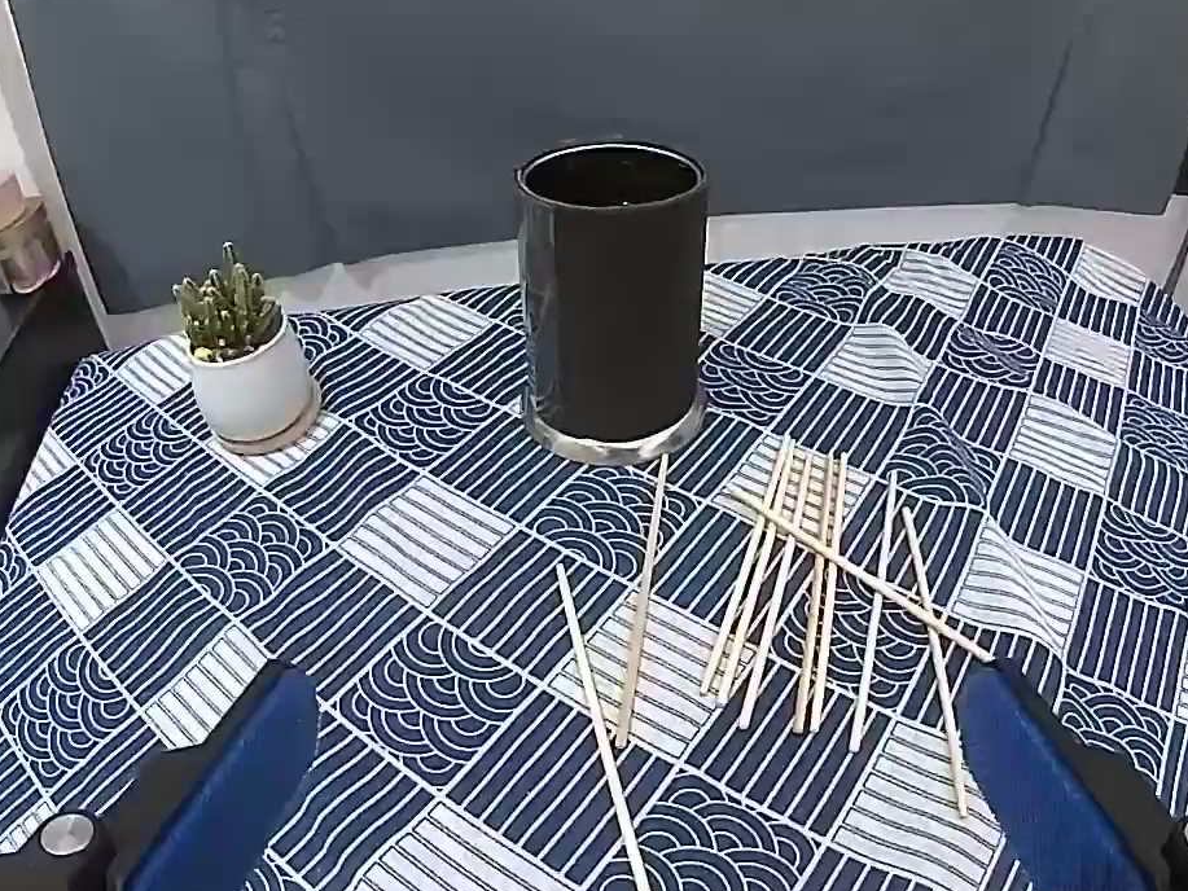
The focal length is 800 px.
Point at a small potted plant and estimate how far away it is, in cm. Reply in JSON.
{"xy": [251, 380], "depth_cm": 44.3}
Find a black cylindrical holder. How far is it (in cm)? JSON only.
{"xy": [612, 216], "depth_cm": 37.9}
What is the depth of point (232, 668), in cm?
35.8
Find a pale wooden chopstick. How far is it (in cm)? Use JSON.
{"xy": [583, 661], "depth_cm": 37.1}
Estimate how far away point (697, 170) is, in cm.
42.0
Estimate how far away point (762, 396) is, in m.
0.526
